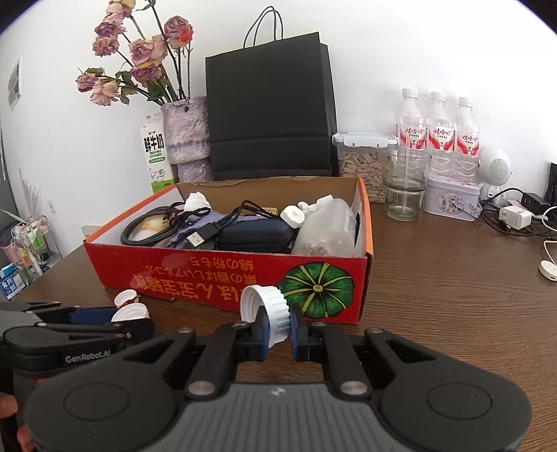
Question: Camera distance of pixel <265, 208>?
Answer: 0.419 m.

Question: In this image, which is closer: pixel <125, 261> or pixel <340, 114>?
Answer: Pixel <125, 261>.

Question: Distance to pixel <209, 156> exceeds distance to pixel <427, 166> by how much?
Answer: 0.223 m.

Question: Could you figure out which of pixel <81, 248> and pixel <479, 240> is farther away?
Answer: Pixel <81, 248>.

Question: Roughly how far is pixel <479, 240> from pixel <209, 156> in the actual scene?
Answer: 0.565 m.

